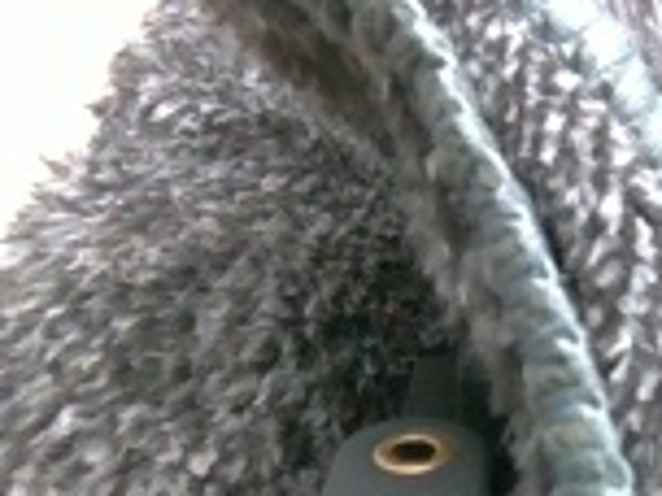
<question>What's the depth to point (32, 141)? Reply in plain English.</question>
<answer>The camera sees point (32, 141) at a depth of 38.6 cm.</answer>
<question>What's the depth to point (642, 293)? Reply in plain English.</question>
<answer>The camera sees point (642, 293) at a depth of 7.5 cm.</answer>
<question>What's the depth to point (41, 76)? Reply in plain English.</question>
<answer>The camera sees point (41, 76) at a depth of 41.7 cm.</answer>
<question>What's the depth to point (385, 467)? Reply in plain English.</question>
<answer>The camera sees point (385, 467) at a depth of 7.5 cm.</answer>
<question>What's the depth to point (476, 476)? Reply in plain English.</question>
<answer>The camera sees point (476, 476) at a depth of 7.2 cm.</answer>
